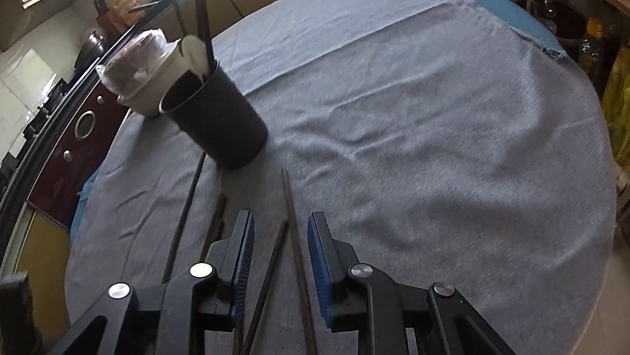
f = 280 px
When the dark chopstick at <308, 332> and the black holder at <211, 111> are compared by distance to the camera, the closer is the dark chopstick.
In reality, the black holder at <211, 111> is 6.9 cm wide.
